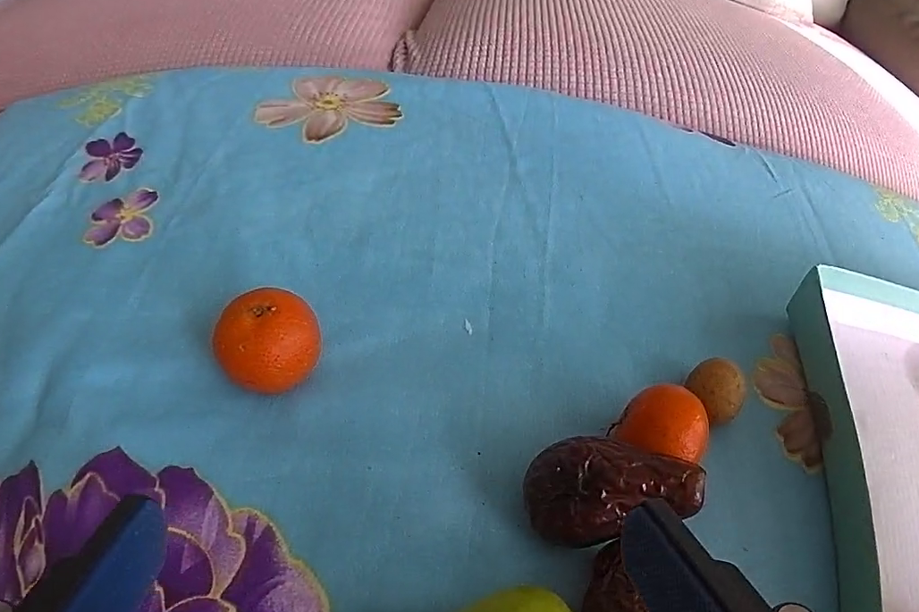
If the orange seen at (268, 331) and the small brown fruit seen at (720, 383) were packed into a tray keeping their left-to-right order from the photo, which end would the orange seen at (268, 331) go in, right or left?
left
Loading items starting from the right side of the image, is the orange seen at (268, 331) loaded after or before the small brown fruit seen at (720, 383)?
after
